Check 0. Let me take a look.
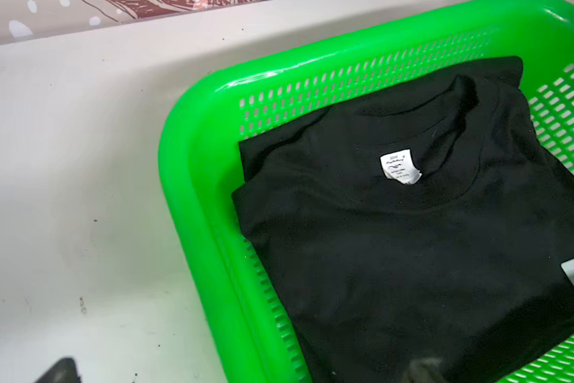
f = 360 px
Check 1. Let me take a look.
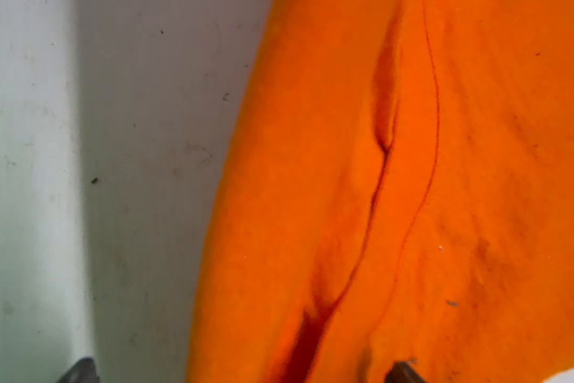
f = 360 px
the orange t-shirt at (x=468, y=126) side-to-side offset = right: 0.083 m
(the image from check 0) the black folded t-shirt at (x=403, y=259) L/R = right
